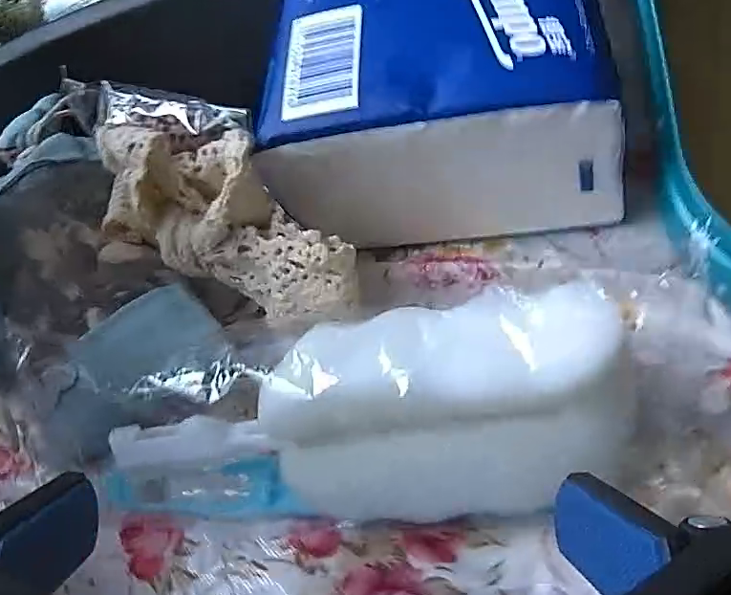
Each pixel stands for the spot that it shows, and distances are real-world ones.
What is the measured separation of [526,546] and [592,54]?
0.126 meters

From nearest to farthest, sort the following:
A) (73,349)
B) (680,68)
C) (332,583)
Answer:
(332,583), (73,349), (680,68)

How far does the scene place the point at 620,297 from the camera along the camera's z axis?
194mm

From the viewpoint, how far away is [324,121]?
178 millimetres

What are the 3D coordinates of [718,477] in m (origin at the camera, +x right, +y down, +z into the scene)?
(0.093, 0.047, 0.168)

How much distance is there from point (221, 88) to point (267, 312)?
8.7cm

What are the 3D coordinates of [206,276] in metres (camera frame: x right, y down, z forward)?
(-0.048, -0.006, 0.211)

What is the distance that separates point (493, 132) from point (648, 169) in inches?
2.68

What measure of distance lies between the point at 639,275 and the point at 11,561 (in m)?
0.173

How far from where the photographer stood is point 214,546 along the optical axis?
0.635 ft

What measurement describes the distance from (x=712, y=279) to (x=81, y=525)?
6.55 inches

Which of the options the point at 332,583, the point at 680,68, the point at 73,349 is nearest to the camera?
the point at 332,583

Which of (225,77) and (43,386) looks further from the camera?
(225,77)

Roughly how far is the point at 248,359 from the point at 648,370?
4.35 inches

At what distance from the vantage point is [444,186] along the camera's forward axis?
0.195 meters

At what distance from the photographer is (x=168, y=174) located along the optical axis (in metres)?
0.191

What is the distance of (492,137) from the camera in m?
0.175

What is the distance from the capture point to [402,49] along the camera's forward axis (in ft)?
0.588

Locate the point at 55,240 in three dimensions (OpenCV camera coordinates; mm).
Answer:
(-100, -19, 215)

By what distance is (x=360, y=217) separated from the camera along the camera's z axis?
20.9cm

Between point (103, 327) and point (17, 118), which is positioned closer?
point (103, 327)

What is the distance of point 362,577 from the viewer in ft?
0.591
